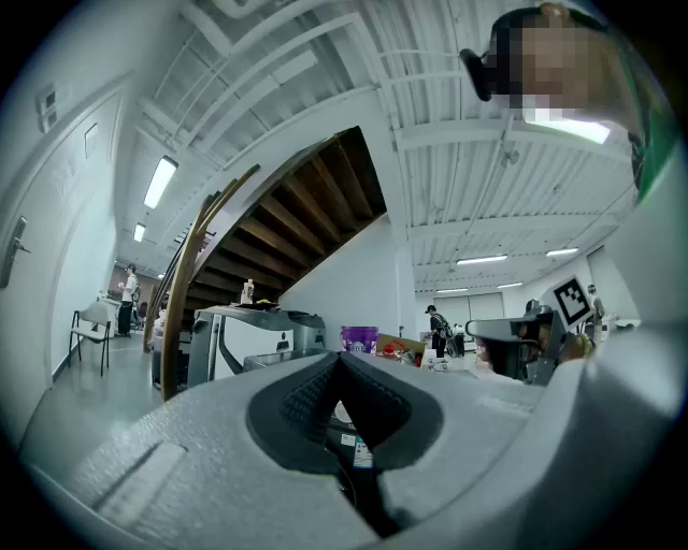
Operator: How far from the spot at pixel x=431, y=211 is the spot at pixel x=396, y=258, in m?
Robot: 1.01 meters
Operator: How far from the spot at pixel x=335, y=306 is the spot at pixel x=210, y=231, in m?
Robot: 2.09 meters
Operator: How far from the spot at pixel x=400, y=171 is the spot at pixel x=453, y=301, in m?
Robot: 4.57 meters
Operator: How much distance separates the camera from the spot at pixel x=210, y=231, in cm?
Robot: 191 centimeters
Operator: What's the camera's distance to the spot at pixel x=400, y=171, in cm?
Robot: 136 centimeters
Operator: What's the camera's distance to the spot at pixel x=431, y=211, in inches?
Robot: 86 inches
